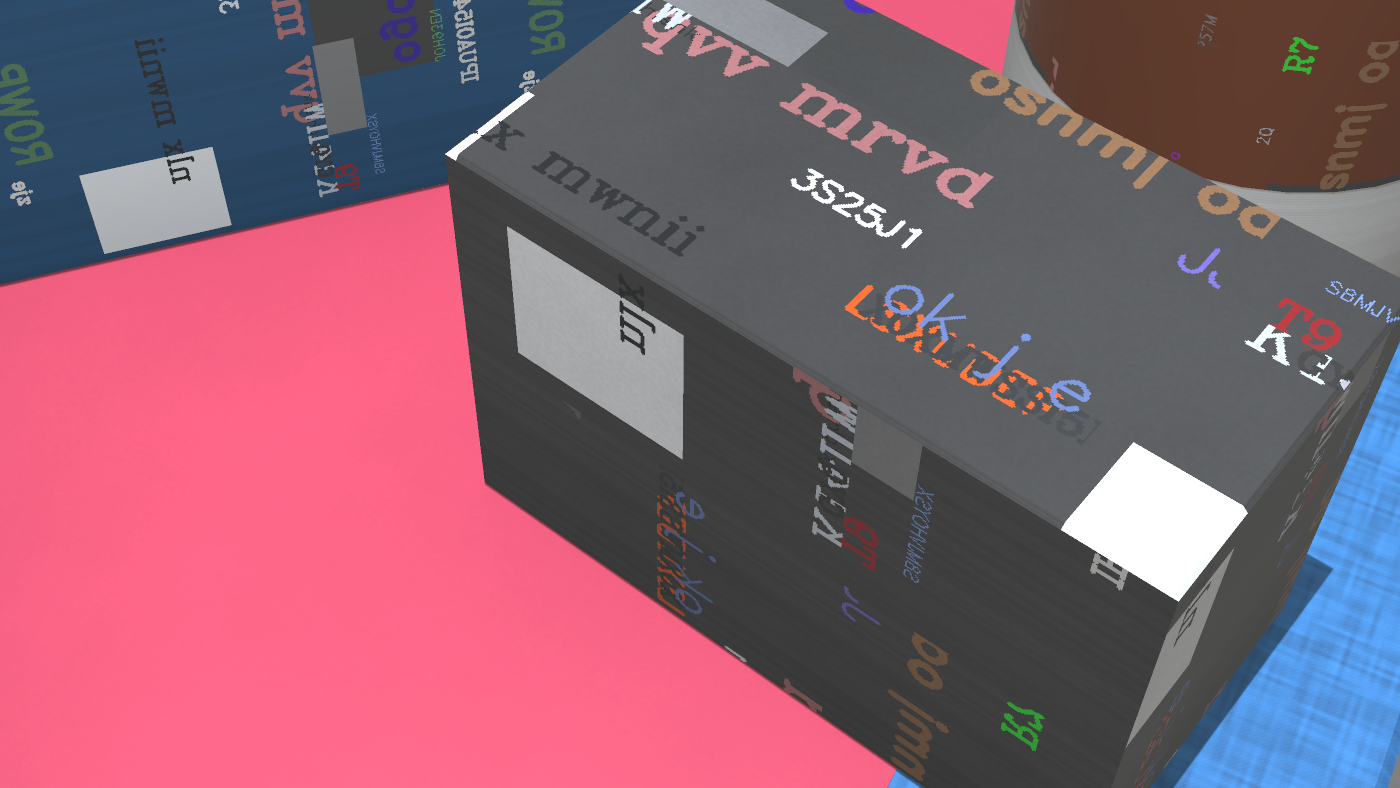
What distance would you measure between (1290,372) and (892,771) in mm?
92

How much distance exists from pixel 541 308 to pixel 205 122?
10.0 cm

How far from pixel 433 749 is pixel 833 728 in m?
0.062

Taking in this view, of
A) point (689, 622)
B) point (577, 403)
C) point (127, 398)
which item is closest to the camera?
point (577, 403)

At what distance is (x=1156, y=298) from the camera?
259 millimetres

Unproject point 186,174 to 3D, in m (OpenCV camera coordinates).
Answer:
(-0.094, -0.040, 0.358)

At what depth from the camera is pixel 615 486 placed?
0.304m

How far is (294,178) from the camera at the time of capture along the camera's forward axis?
36.8 centimetres

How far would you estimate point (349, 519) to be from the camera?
331mm

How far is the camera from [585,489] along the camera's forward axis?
1.023 ft

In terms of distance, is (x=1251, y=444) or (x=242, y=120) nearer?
(x=1251, y=444)

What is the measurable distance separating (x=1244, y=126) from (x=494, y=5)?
133mm

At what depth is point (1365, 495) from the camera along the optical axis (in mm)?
337

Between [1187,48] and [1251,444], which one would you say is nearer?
[1251,444]

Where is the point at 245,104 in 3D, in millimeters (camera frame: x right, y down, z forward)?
(-82, -52, 351)

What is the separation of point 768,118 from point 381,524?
0.102 metres

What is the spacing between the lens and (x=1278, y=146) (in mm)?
319

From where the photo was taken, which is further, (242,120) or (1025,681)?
(242,120)

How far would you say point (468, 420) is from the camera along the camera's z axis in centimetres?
34.5

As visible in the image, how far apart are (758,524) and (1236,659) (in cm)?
8.2

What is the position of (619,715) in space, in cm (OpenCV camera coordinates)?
(-1.3, 5.1, 30.7)

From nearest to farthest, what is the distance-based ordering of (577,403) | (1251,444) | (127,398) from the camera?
(1251,444) → (577,403) → (127,398)

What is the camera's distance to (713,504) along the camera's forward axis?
11.32 inches
